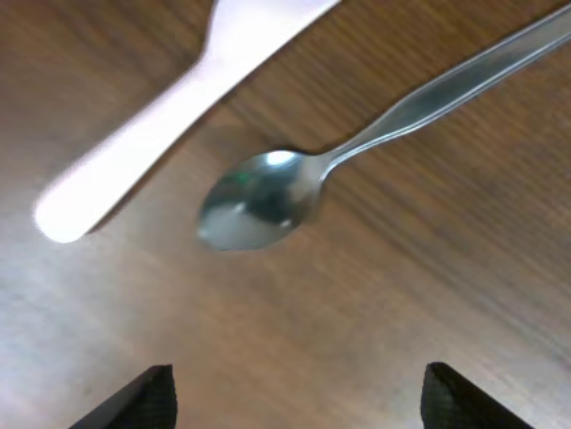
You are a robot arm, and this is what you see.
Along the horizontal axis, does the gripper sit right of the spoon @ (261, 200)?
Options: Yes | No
Yes
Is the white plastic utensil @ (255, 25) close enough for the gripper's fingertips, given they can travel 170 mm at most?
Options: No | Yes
Yes
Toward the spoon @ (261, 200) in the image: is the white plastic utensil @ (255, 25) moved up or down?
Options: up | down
down
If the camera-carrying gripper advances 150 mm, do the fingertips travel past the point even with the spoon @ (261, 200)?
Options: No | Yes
Yes
